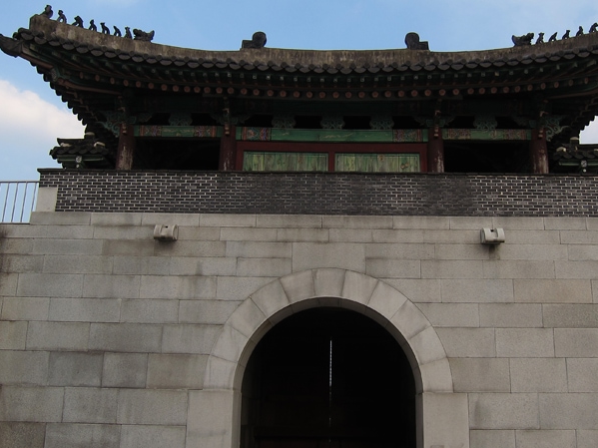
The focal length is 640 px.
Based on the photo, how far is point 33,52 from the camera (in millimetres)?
10419

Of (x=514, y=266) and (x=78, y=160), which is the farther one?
(x=78, y=160)

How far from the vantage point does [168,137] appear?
1164 centimetres

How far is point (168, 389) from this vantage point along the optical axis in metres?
8.90

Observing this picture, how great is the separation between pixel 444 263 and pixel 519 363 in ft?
5.70

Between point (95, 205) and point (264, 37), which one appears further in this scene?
point (264, 37)

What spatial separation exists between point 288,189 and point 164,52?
5.28 m

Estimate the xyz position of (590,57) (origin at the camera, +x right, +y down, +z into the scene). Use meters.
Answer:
(4.56, -2.61, 9.76)

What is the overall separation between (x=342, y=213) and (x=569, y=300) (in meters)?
3.60

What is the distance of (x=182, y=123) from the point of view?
1174 cm

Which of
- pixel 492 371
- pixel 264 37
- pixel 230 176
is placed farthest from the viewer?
pixel 264 37

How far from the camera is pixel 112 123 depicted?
38.5ft

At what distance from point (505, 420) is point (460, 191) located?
3.54m

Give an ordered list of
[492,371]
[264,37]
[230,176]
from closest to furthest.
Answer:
[492,371] → [230,176] → [264,37]

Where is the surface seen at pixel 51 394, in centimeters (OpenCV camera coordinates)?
(-344, 238, 904)

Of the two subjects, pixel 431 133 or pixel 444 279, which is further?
pixel 431 133

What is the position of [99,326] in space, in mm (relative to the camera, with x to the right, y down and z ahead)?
(-2857, 1474, 9273)

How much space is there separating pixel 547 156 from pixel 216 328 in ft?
21.7

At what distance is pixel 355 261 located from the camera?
935 centimetres

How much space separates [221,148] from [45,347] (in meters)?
4.36

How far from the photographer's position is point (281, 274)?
934 cm

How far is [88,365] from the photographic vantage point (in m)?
9.11

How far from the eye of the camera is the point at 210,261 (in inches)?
373
